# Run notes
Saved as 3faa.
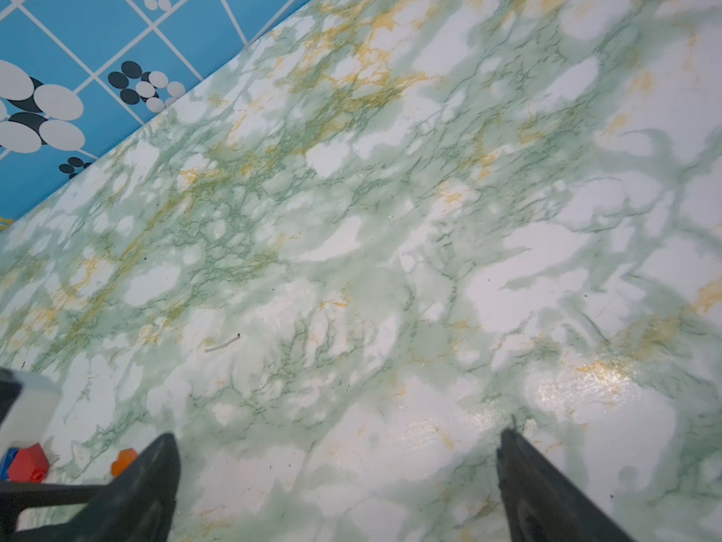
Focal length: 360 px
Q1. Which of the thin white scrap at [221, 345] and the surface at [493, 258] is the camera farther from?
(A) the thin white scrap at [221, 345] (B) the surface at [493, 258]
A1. (A)

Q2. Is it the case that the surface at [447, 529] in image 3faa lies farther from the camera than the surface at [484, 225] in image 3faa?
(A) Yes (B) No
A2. (B)

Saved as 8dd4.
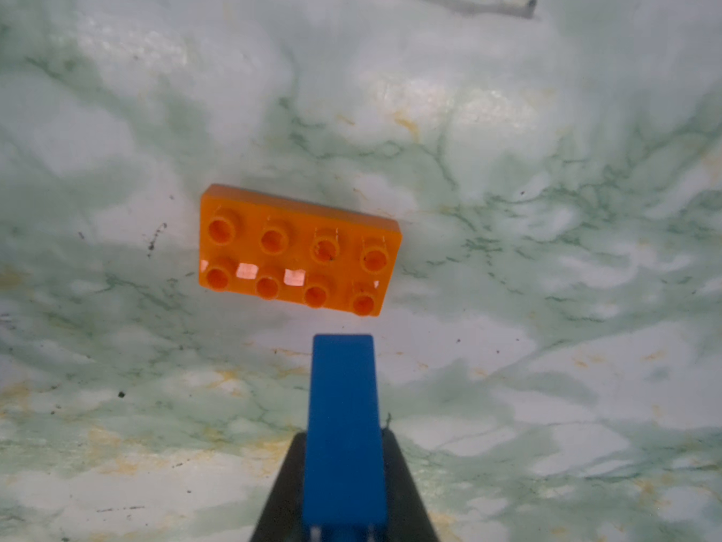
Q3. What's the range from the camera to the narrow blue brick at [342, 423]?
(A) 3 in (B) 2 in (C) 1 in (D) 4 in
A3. (A)

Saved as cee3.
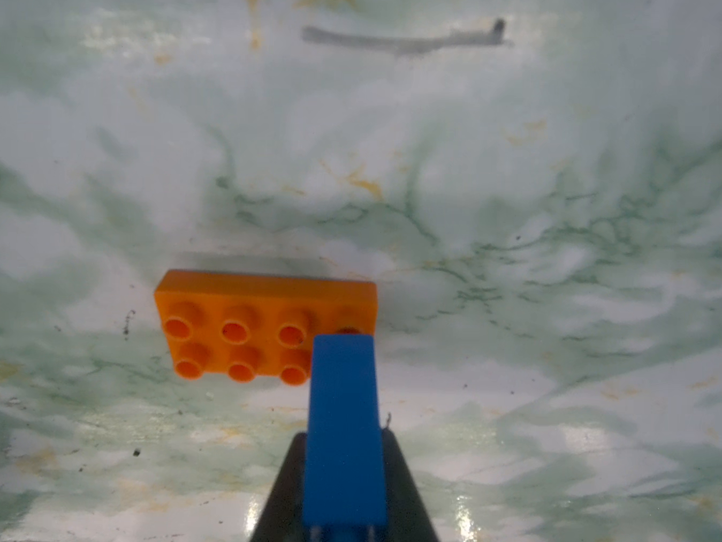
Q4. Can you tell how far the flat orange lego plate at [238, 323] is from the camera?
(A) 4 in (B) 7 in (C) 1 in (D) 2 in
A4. (A)

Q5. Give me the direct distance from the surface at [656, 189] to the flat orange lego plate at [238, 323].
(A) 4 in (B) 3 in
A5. (A)

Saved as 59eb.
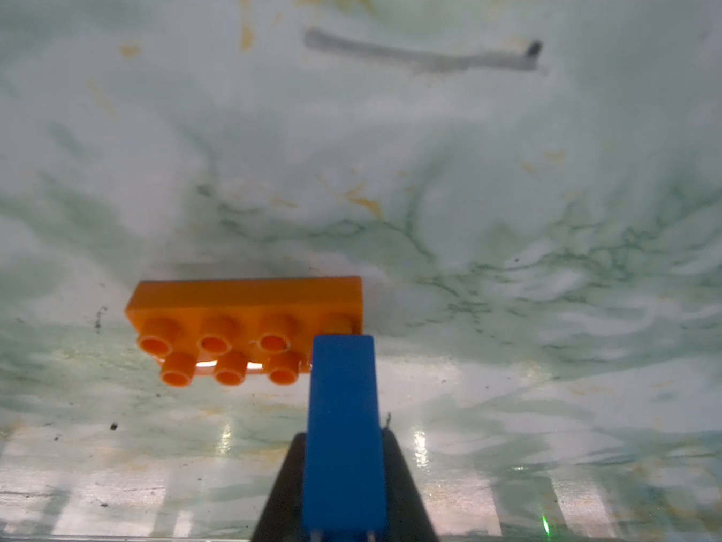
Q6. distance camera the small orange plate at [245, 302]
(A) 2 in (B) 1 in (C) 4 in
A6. (C)

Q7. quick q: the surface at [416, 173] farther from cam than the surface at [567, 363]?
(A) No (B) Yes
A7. (A)

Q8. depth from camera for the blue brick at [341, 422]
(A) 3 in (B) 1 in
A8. (A)

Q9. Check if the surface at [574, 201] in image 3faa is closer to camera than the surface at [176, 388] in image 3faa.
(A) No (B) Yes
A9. (B)

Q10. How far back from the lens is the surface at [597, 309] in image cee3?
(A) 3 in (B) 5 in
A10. (B)

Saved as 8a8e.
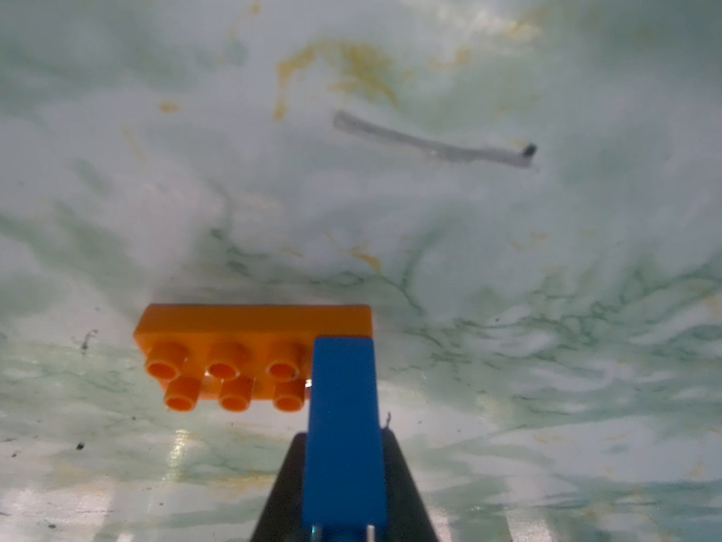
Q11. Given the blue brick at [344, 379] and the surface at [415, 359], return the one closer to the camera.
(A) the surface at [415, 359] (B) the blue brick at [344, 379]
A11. (B)

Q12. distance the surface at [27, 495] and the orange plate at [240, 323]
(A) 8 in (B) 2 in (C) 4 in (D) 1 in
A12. (A)

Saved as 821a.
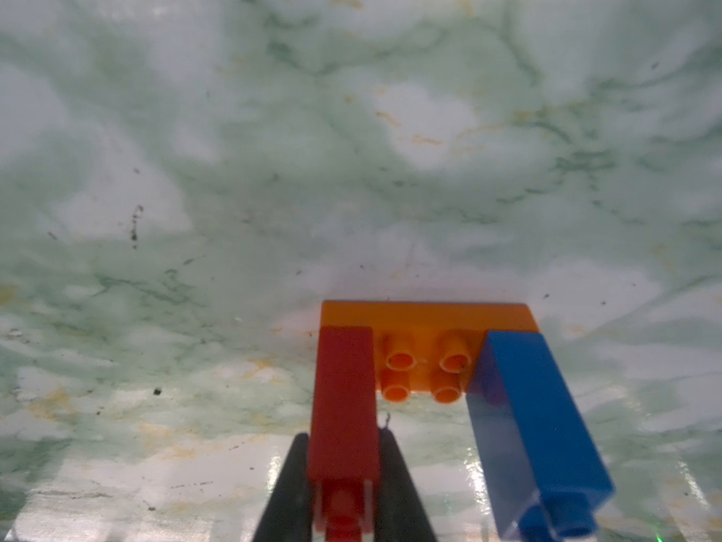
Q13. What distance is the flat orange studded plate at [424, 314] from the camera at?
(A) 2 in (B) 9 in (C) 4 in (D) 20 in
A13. (C)

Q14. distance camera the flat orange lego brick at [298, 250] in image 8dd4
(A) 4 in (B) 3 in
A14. (A)

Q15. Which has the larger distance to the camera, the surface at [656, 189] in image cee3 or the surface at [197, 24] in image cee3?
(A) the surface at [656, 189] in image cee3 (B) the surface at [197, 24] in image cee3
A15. (A)

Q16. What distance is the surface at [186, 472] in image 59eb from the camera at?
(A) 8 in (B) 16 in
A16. (A)

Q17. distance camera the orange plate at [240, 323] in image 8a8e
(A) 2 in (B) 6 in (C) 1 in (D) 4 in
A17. (D)

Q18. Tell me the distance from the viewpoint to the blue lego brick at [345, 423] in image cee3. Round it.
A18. 3 in

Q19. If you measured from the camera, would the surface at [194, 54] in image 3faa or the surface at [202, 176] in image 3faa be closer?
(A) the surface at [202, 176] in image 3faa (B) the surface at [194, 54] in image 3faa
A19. (A)

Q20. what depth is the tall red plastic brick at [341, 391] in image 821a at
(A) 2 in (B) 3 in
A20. (B)

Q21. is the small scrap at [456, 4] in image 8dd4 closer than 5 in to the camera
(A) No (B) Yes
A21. (B)

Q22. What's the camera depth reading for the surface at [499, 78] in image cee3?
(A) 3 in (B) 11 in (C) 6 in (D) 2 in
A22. (A)

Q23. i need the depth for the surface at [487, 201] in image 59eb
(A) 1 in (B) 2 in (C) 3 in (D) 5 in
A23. (C)

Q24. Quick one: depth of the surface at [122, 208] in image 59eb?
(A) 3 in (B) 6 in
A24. (A)

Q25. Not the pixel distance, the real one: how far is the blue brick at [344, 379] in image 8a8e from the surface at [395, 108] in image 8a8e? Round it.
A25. 2 in

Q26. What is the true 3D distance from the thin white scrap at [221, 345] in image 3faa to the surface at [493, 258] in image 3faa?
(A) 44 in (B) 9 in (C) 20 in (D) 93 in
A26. (B)

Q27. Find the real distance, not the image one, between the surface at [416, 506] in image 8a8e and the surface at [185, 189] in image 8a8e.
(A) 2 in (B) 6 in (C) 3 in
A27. (C)

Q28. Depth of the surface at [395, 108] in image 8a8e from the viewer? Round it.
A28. 3 in

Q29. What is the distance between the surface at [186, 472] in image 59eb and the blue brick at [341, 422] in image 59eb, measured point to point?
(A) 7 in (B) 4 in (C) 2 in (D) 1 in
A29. (A)

